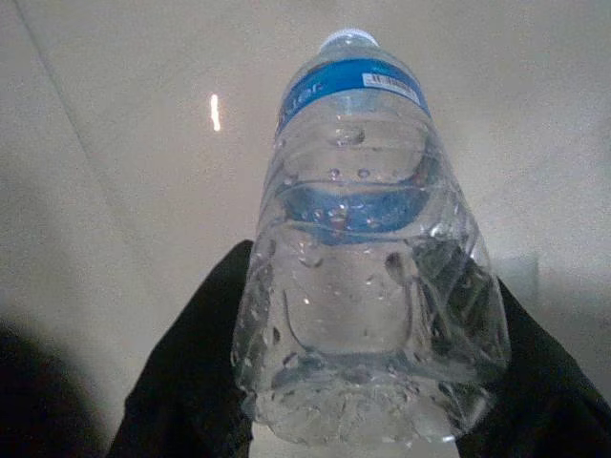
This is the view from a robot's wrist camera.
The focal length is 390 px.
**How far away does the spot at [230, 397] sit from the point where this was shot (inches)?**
3 inches

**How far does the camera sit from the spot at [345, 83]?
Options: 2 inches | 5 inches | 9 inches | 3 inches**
5 inches

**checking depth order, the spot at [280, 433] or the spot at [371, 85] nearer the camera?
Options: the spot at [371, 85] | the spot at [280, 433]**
the spot at [280, 433]

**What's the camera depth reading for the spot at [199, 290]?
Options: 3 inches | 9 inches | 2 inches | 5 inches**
3 inches

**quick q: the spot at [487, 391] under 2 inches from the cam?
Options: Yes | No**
No

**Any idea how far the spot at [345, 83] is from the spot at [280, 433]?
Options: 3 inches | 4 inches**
4 inches

